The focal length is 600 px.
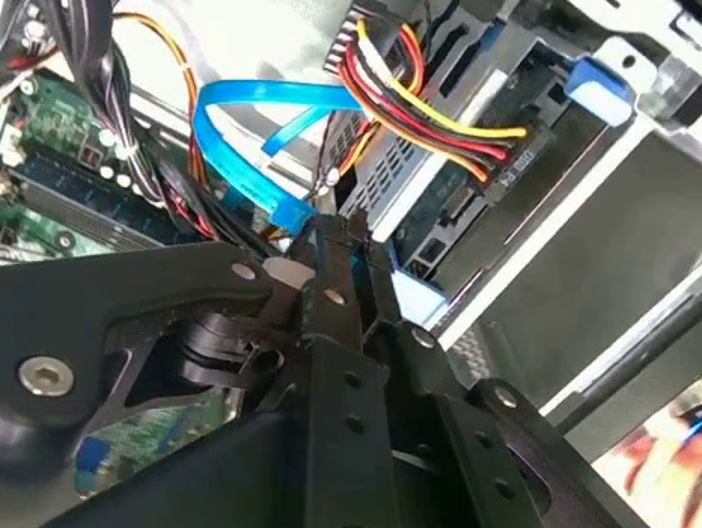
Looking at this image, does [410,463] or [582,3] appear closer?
[410,463]

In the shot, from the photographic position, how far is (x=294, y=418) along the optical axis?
8.1 centimetres

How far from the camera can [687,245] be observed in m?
0.199

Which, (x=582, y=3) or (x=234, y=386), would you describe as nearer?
(x=234, y=386)

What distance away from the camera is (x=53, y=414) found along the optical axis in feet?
0.204

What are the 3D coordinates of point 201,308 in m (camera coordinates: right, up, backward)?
(-0.025, -0.007, -0.099)

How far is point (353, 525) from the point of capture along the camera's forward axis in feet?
0.210

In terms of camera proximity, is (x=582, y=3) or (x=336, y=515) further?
(x=582, y=3)

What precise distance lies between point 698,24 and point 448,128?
59 millimetres

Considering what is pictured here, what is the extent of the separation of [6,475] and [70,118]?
267mm

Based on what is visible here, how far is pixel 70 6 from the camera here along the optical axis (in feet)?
0.570

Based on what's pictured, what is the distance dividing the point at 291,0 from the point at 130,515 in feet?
0.899

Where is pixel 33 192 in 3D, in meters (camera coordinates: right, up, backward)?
(-0.157, 0.036, -0.286)

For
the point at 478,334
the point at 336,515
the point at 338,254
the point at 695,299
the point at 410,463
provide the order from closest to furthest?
the point at 336,515 → the point at 410,463 → the point at 338,254 → the point at 695,299 → the point at 478,334

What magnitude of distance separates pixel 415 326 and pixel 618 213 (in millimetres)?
152

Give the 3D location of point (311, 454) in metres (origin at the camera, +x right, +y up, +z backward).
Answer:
(-0.005, -0.023, -0.071)

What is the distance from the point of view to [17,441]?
60 mm

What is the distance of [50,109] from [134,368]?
24.4cm

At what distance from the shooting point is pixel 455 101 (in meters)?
0.182

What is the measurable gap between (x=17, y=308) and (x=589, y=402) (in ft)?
0.581

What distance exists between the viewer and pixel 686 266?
0.195 metres

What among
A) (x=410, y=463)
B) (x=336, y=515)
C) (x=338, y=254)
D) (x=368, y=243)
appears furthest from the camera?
(x=368, y=243)

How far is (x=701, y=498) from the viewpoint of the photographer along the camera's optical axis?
1.286 ft
